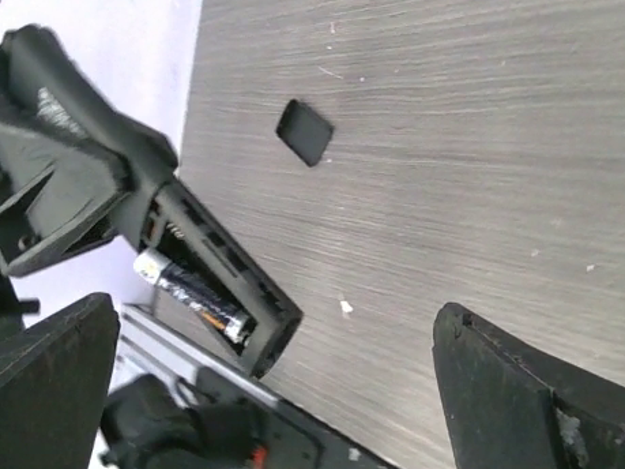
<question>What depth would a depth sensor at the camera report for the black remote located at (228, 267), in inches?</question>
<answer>Around 7.0 inches.</answer>
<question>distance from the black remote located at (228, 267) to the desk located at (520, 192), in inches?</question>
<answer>Approximately 10.2 inches.</answer>
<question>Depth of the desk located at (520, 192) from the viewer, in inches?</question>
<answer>The desk located at (520, 192) sits about 15.0 inches away.</answer>
